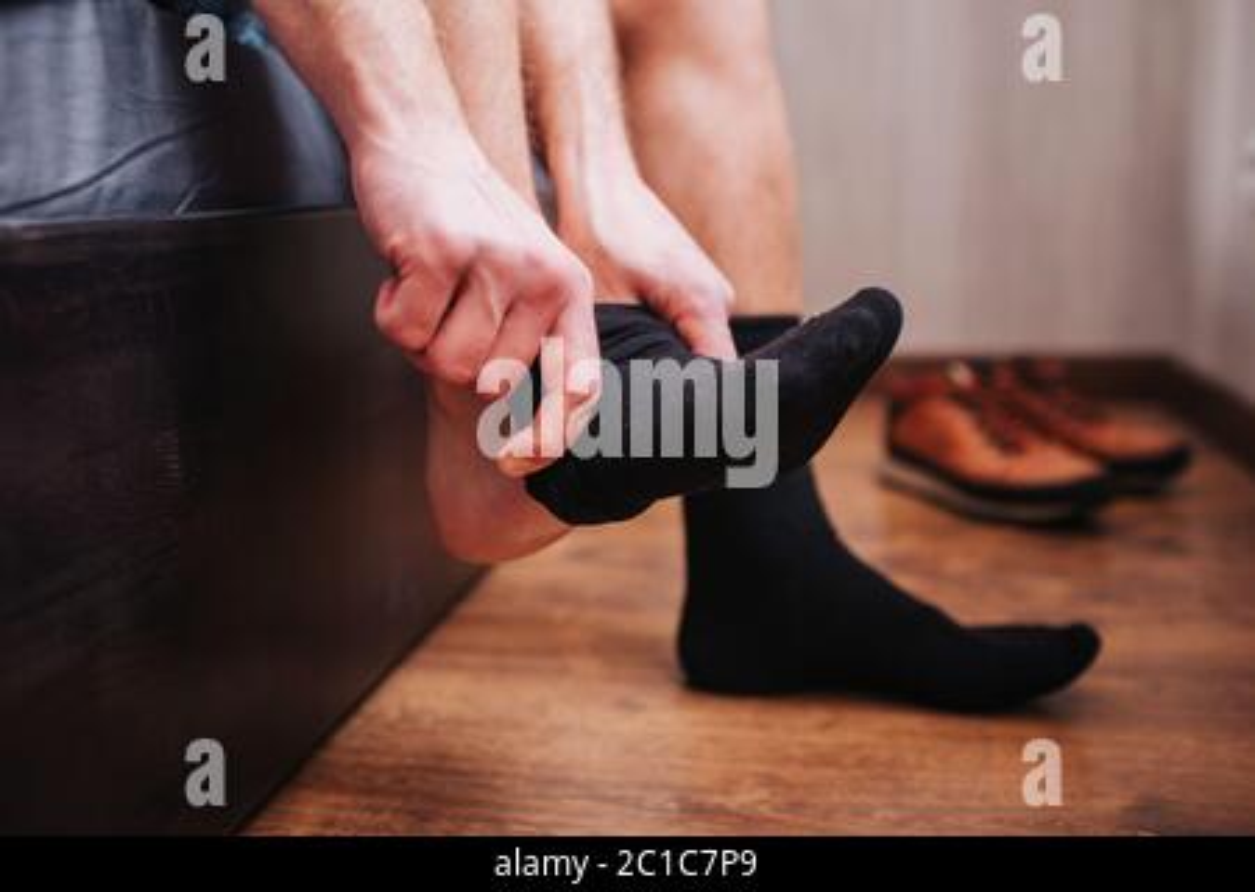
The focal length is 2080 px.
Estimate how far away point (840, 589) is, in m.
1.355
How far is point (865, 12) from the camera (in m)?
2.532
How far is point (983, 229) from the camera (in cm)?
255.4
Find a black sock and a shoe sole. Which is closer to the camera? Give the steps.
Black sock: at (838, 611), depth ≈ 135.6 cm
Shoe sole: at (983, 505), depth ≈ 184.1 cm
Depths: 135.6 < 184.1
Answer: black sock
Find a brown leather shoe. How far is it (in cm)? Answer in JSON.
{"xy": [985, 455], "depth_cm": 186.7}
